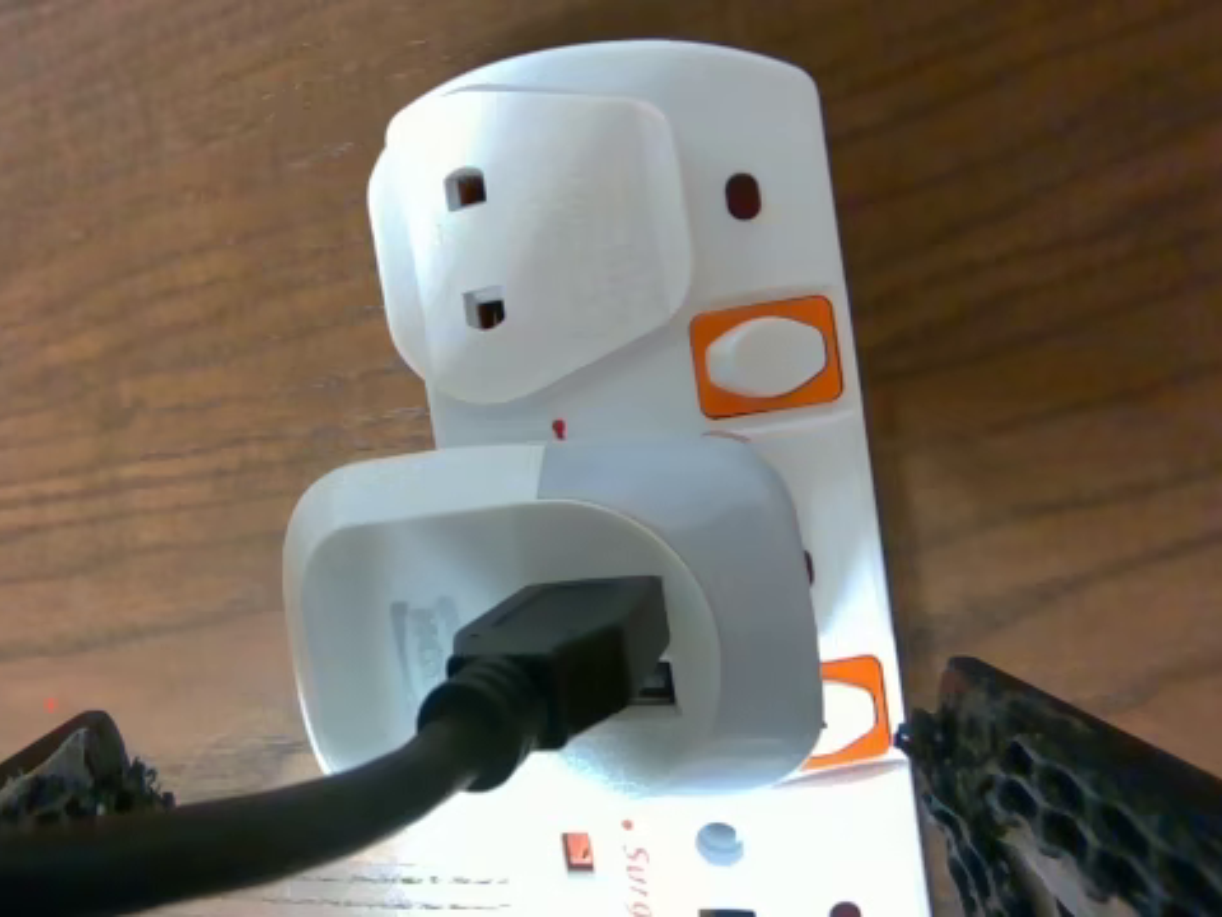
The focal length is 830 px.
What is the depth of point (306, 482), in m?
0.172
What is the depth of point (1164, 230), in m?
0.126
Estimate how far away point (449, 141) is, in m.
0.126
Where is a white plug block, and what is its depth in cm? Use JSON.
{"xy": [525, 182], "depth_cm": 12.4}
